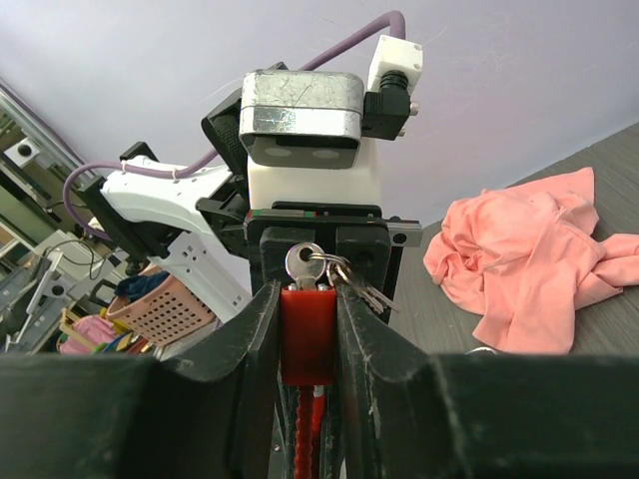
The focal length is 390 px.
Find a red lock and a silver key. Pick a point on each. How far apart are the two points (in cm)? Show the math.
Red lock: at (307, 311), depth ≈ 12.5 cm
Silver key: at (305, 269), depth ≈ 14.2 cm
Offset across the image ≈ 1.2 cm
Depth offset = 14.2 - 12.5 = 1.7 cm
Straight-line distance = sqrt(offset across the image^2 + depth offset^2) = sqrt(1.2^2 + 1.7^2) = 2.1 cm
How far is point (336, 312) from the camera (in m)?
0.125
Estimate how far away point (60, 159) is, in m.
0.805
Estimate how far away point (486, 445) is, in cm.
3.0
